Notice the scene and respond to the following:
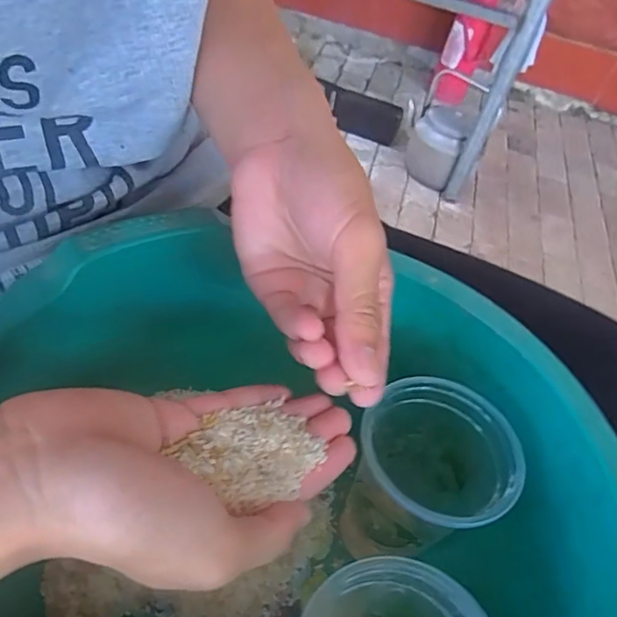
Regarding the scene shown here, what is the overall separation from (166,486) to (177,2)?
231 millimetres

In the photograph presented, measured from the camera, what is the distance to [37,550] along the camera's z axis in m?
0.158

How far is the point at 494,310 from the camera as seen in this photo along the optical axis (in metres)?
0.336

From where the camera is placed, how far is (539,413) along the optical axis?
30.8 centimetres

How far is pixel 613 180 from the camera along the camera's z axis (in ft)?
6.163

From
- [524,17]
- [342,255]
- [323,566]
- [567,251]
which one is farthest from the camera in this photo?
[567,251]

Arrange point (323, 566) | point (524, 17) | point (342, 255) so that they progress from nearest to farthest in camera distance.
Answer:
point (342, 255)
point (323, 566)
point (524, 17)

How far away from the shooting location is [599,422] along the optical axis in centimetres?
28.8

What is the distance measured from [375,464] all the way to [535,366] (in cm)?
11.7

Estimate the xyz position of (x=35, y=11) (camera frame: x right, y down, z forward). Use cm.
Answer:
(-11.2, -11.9, 24.0)

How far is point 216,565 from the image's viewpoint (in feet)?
0.583

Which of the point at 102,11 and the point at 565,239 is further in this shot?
the point at 565,239

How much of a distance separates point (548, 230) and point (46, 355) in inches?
61.85

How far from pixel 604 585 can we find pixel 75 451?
9.60 inches

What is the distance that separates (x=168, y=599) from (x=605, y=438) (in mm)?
275

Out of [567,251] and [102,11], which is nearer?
[102,11]

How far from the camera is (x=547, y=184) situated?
1772mm

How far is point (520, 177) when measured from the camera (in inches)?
69.73

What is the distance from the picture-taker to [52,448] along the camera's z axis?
0.171 m

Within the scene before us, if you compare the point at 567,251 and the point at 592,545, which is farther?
the point at 567,251

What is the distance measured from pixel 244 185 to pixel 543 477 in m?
0.231

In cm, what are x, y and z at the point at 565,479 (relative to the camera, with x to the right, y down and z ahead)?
(14.2, 9.6, 28.6)

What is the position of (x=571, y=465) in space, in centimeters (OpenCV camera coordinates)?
(14.5, 8.8, 28.6)
